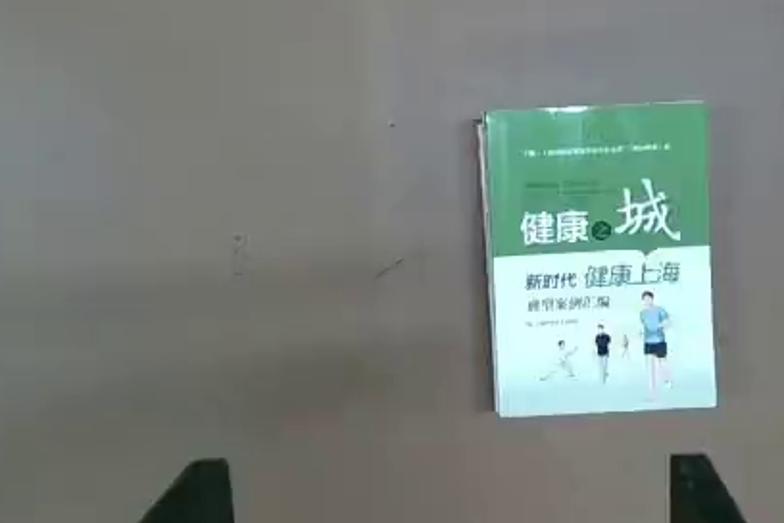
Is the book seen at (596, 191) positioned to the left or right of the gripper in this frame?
Right
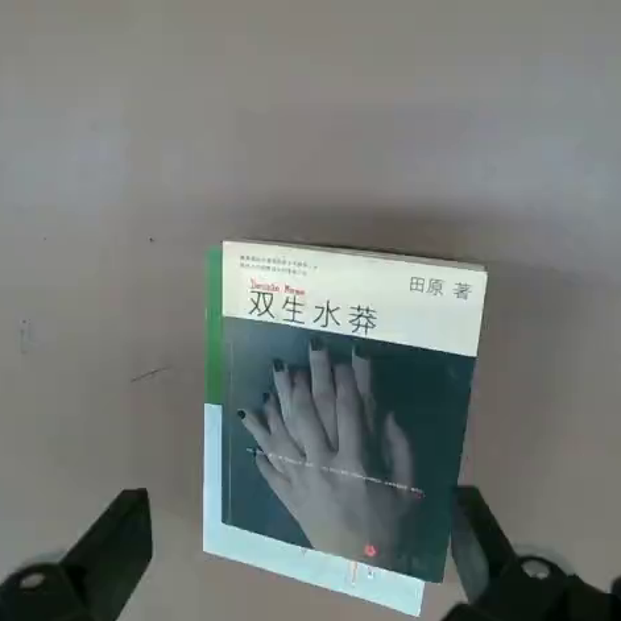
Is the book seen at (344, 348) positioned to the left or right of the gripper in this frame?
Right
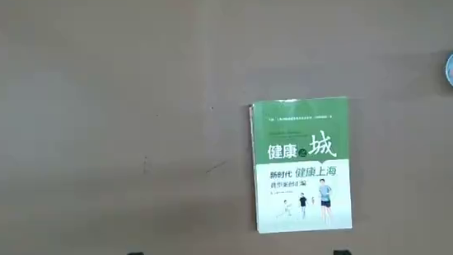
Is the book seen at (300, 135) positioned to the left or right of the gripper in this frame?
Right
